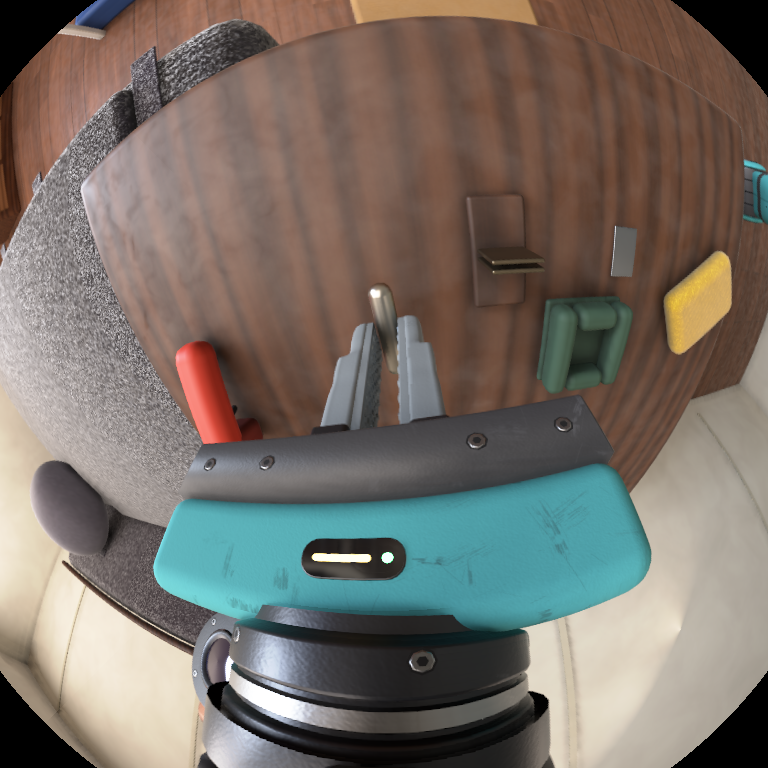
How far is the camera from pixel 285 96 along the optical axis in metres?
0.141

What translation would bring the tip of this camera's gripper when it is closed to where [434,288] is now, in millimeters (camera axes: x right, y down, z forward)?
(43, -62, 100)

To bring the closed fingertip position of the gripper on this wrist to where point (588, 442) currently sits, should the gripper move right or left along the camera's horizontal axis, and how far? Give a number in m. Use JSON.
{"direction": "right", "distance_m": 0.041}

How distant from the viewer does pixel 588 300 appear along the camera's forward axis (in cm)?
23.6

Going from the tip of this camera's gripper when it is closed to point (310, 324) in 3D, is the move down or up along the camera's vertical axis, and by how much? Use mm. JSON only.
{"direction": "up", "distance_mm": 34}

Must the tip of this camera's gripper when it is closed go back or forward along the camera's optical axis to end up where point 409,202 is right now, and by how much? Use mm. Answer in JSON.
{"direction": "forward", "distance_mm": 53}

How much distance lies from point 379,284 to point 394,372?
0.051 metres

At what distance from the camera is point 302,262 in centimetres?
23.7

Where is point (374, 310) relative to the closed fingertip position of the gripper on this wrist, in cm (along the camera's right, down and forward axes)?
(-0.8, -1.1, -1.1)

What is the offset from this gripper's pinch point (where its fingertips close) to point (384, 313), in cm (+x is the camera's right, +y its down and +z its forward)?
(-0.3, -0.9, -1.2)

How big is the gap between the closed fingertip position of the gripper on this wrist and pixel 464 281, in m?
0.135

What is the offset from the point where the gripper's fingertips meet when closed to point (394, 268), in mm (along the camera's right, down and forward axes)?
(6, -76, 90)

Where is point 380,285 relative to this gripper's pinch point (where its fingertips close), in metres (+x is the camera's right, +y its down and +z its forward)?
(-0.005, -0.022, -0.017)

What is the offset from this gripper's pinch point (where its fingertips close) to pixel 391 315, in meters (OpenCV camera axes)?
(0.001, -0.009, -0.010)

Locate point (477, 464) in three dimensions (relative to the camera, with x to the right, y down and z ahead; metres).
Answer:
(0.019, 0.016, 0.054)

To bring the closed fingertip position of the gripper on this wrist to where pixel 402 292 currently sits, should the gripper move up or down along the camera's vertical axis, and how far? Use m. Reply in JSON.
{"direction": "up", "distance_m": 0.058}

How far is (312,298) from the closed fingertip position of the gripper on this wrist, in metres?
0.141

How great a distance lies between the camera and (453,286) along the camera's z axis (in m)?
0.248
